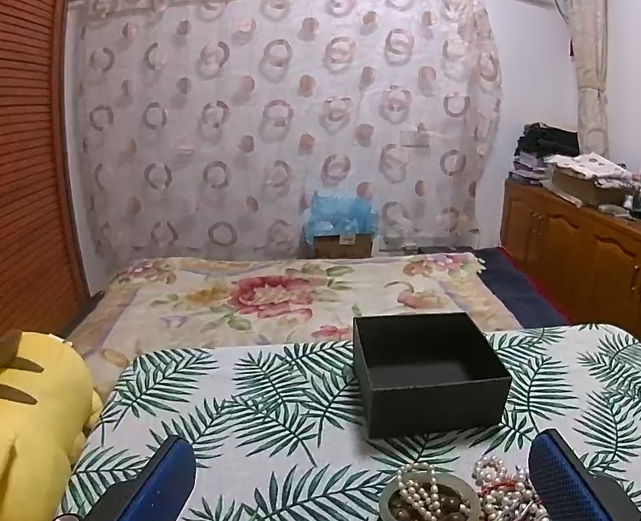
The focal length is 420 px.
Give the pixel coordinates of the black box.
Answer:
(428, 374)

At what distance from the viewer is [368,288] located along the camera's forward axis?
1.352 m

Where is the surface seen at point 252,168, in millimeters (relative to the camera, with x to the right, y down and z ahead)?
(-365, -492, 2151)

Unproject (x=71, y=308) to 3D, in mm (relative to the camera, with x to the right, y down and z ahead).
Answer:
(-812, 125, 1165)

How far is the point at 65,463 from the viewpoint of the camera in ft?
1.654

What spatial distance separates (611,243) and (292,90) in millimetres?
1687

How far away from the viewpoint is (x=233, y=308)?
123.7cm

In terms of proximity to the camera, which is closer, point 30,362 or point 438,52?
point 30,362

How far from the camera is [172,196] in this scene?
2143 mm

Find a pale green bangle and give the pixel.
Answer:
(430, 512)

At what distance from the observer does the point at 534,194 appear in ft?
6.585

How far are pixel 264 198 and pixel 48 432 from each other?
5.924 ft

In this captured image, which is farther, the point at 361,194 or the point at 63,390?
the point at 361,194

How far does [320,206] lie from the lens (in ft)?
7.347

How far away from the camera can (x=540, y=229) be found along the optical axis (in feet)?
6.403

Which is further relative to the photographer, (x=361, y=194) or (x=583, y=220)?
(x=361, y=194)

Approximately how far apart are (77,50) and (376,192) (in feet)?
6.269

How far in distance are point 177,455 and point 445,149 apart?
2305 millimetres

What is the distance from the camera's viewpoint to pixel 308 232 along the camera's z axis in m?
2.196
